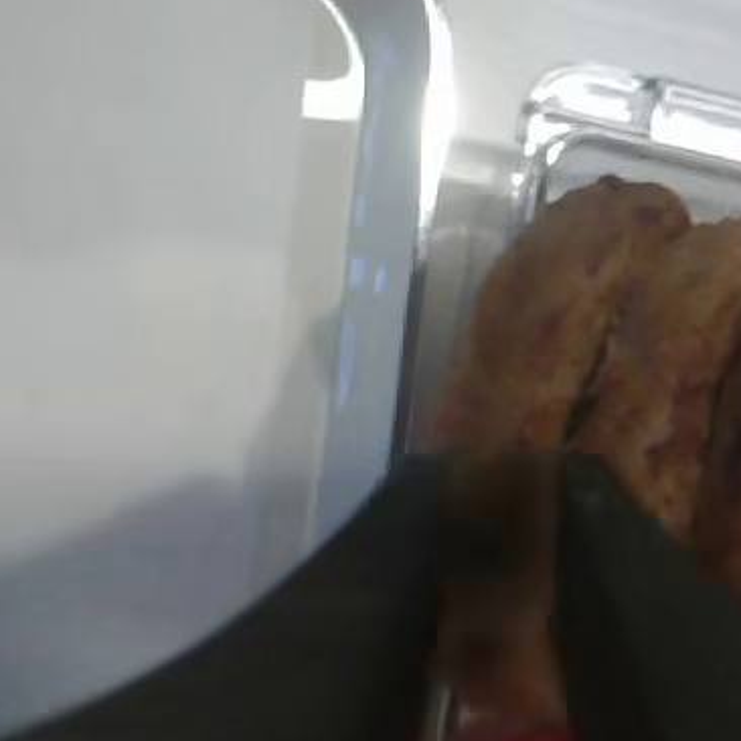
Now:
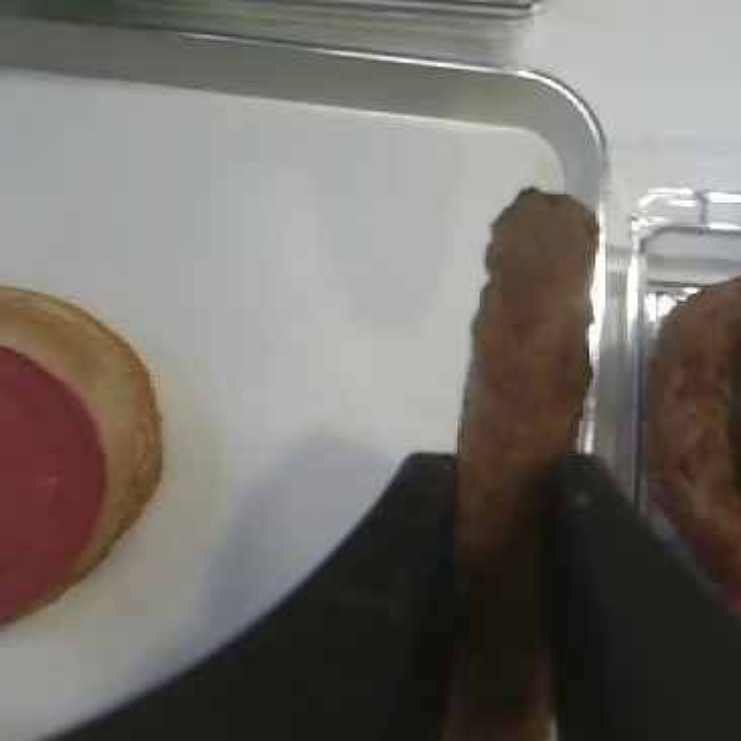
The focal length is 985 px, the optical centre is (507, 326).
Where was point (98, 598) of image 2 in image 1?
out of view
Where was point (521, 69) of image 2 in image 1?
out of view
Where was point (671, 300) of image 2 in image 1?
hidden
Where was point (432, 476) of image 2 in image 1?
on the gripper
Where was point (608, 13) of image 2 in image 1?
out of view
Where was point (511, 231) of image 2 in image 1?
moved
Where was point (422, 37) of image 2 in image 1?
out of view
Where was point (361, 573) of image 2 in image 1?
on the gripper
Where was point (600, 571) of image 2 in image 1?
on the gripper
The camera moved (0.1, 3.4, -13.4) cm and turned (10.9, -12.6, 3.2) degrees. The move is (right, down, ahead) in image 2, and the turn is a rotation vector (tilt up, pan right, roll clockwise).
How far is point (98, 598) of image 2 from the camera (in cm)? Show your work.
In image 1: out of view, so can't triangulate
Estimated depth ≈ 29.6 cm
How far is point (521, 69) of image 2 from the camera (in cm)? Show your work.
In image 1: out of view, so can't triangulate
Estimated depth ≈ 30.5 cm
